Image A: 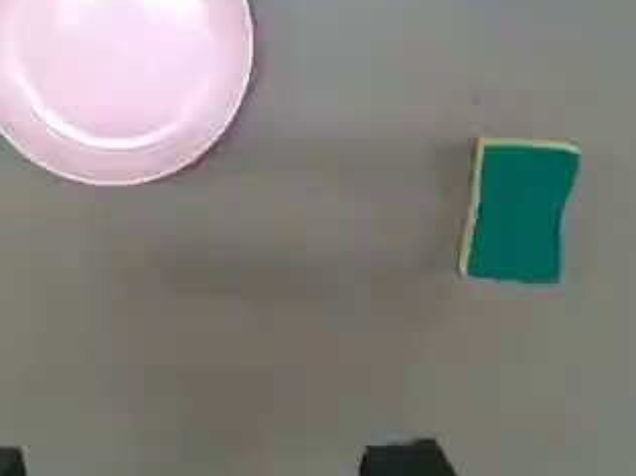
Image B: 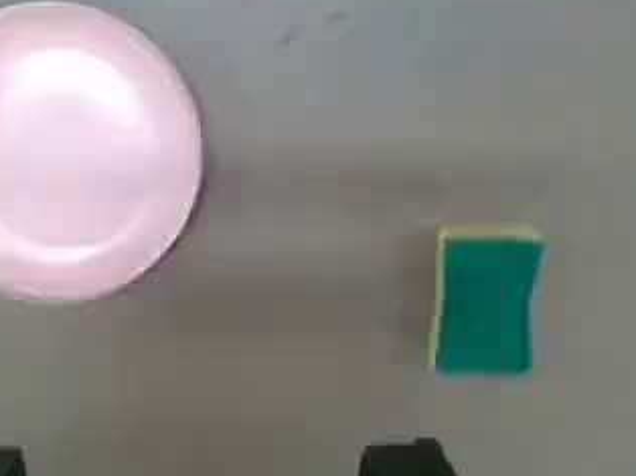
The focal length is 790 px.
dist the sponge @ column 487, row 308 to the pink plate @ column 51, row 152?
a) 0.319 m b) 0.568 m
a

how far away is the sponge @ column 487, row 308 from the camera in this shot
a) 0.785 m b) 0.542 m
b

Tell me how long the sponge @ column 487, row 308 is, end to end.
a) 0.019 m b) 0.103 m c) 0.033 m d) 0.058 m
b

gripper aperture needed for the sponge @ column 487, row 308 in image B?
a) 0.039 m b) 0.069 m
b

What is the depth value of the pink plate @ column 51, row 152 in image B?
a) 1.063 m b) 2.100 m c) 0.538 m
c

